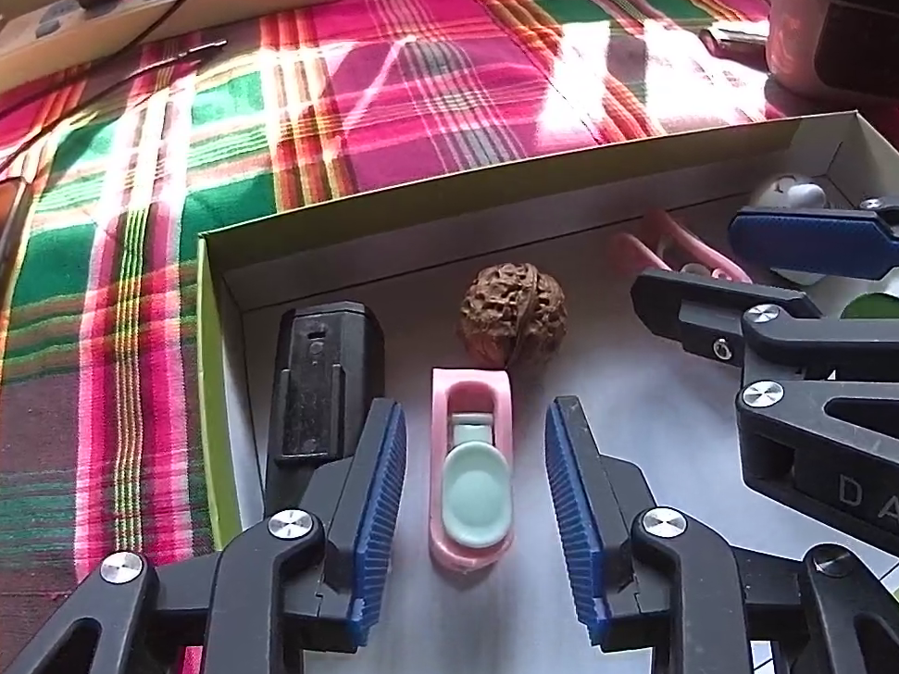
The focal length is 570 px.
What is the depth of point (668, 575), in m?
0.070
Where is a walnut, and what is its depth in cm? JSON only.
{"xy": [512, 314], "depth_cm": 13.8}
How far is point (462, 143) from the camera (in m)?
0.213
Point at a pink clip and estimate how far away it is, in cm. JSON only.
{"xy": [461, 390], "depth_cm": 12.7}
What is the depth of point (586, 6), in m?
0.306
